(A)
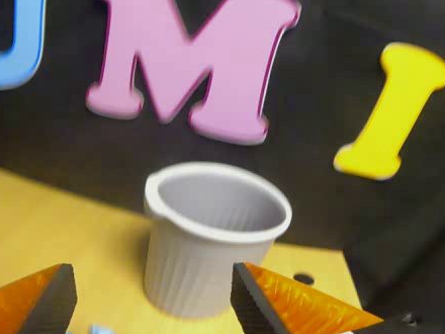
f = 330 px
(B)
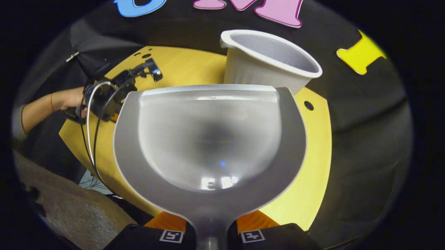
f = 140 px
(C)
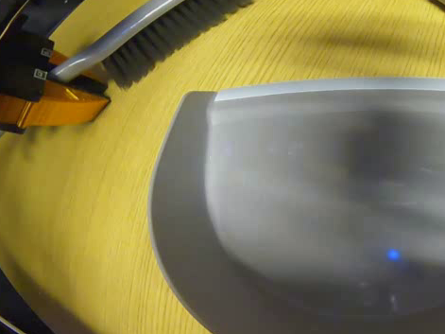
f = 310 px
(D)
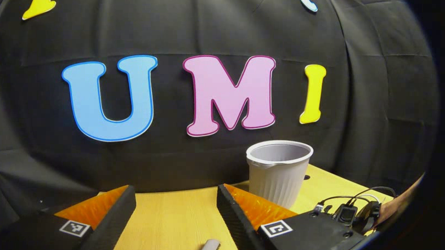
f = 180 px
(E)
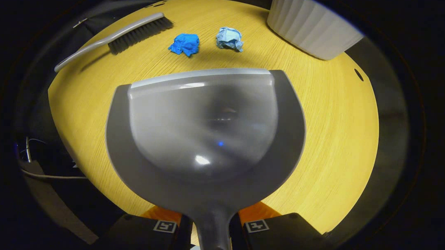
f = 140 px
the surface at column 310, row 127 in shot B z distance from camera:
317 millimeters
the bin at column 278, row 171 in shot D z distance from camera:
471 millimeters
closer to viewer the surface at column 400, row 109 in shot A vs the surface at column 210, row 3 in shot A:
The surface at column 210, row 3 in shot A
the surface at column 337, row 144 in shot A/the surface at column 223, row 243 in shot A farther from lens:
The surface at column 337, row 144 in shot A
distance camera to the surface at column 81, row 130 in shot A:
618 millimeters
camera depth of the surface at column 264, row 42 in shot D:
549 millimeters
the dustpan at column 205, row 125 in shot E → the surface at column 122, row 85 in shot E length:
127 millimeters
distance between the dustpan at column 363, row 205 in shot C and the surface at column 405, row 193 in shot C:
22 millimeters
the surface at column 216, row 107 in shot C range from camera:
182 millimeters
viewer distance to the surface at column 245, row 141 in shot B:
136 millimeters
